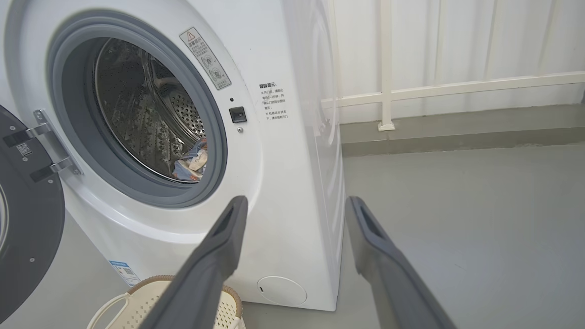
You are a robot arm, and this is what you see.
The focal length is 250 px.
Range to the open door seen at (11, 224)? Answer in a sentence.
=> Seen from the camera, the open door seen at (11, 224) lies at a depth of 0.378 meters.
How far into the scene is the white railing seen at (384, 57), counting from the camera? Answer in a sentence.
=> In this image, the depth of the white railing seen at (384, 57) is roughly 0.944 meters.
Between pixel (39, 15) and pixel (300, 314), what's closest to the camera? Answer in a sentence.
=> Looking at pixel (39, 15) and pixel (300, 314), the camera sits closer to pixel (39, 15).
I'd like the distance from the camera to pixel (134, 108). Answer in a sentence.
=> In this image, the depth of pixel (134, 108) is roughly 0.620 meters.
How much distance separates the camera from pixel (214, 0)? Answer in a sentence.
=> Pixel (214, 0) lies at roughly 0.255 meters from the camera.
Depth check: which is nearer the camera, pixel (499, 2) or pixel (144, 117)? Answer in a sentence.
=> Of pixel (499, 2) and pixel (144, 117), the one in front from the camera's view is pixel (144, 117).
